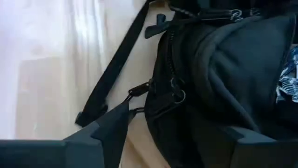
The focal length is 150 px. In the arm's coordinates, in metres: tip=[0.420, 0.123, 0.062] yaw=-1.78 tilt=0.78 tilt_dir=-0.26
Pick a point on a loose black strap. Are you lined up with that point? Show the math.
Loose black strap: at (116, 70)
Where the gripper would land, going straight down: (162, 110)
Offset right in the picture ~ -0.043 m
Offset up in the picture ~ 0.052 m
Picture right, in the arm's axes = (cos(yaw), sin(yaw)) = (cos(-1.78), sin(-1.78)) = (-0.208, -0.978)
Picture up, in the arm's axes = (-sin(yaw), cos(yaw)) = (0.978, -0.208)
Move = offset right * picture right + offset up * picture up = -0.043 * (-0.208, -0.978) + 0.052 * (0.978, -0.208) = (0.060, 0.031) m
Target = tip + move = (0.420, 0.123) + (0.060, 0.031) = (0.480, 0.154) m
Distance to move = sqrt(0.060**2 + 0.031**2) = 0.068 m
Lined up (within 0.02 m)? 0.068 >= 0.02, so no
